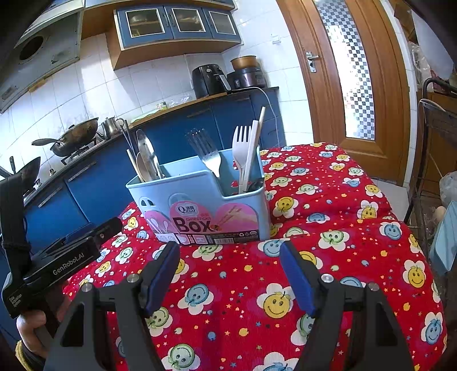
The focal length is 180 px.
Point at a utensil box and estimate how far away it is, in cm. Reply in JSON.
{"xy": [188, 207], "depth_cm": 21.1}
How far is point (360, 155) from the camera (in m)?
1.091
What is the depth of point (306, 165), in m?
0.352
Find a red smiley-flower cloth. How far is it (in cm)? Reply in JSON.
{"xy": [229, 312], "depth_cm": 14.6}
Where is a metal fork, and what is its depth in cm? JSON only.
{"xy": [205, 148], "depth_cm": 22.9}
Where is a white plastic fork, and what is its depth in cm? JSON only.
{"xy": [240, 143], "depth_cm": 22.0}
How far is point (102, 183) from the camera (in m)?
0.617
